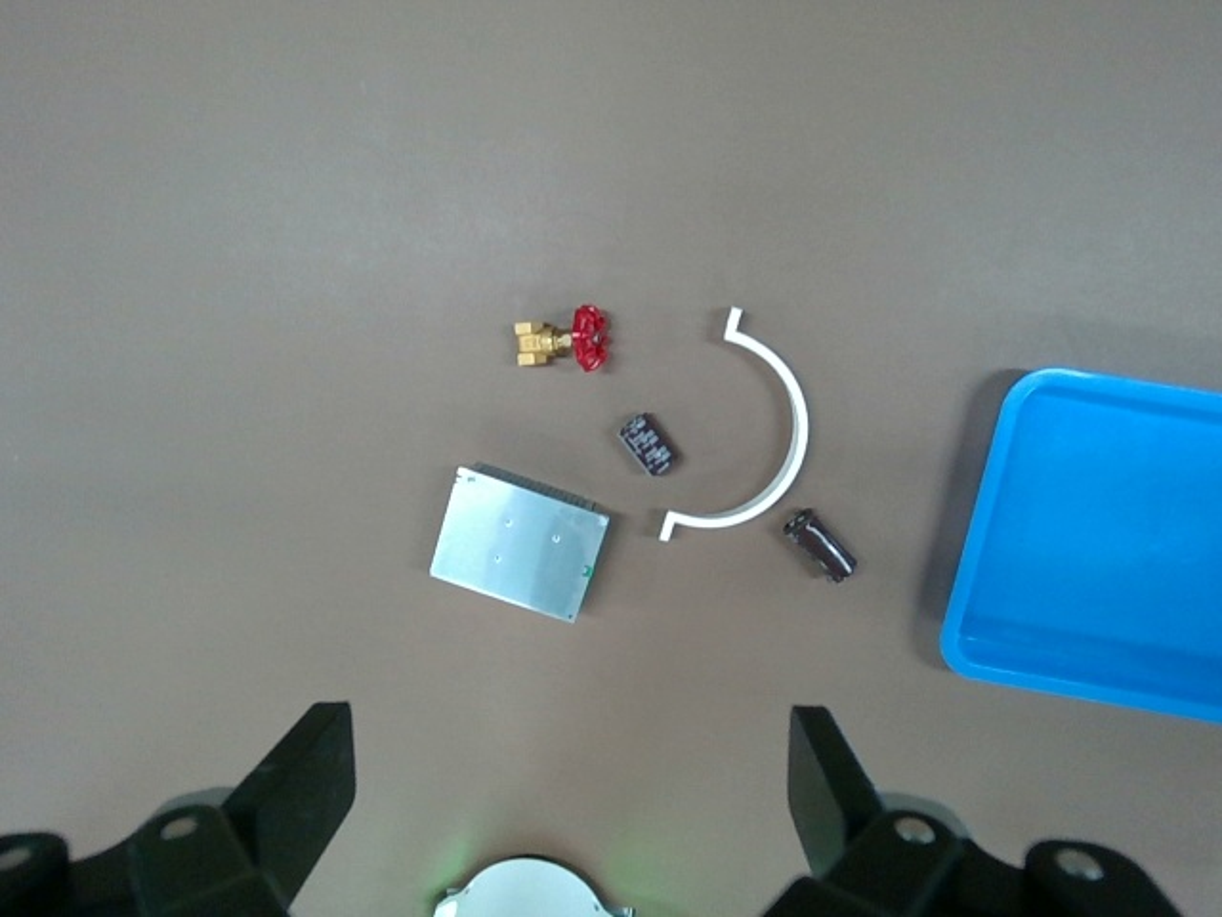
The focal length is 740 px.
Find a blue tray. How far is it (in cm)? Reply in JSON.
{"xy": [1089, 583], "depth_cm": 62.3}
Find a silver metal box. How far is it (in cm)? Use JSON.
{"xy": [520, 543], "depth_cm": 61.2}
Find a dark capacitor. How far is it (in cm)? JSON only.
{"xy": [808, 533], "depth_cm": 60.8}
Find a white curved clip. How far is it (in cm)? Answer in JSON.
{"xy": [799, 438], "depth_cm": 59.7}
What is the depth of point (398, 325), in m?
0.62
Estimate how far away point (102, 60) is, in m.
0.60
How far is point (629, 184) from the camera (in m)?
0.59
